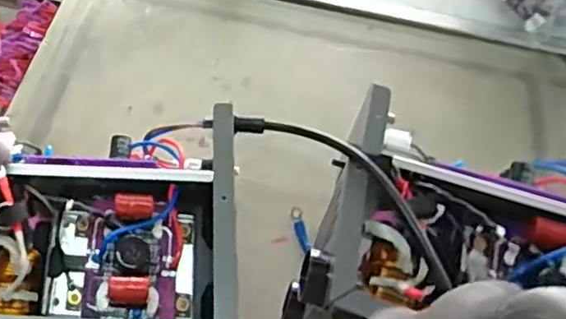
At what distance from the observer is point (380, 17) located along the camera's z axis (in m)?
0.78

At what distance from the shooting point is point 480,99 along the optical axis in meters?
0.75

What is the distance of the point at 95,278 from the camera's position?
0.42 metres

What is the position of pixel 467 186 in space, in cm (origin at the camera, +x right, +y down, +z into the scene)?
(12.5, 1.6, 48.1)

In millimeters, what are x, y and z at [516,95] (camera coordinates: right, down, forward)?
(253, -76, 760)

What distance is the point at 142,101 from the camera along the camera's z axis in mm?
653

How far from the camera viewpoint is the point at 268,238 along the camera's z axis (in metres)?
0.61

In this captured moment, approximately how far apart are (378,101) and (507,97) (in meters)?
0.31

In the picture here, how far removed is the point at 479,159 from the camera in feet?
2.25

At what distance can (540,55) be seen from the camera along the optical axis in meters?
0.79

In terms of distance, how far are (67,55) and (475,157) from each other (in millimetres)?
447

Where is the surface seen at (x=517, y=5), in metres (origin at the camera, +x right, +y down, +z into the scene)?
(0.271, -0.188, 0.794)

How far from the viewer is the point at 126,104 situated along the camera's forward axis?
651 millimetres

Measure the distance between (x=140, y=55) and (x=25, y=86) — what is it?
13.5 centimetres

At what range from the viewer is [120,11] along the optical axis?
710 mm
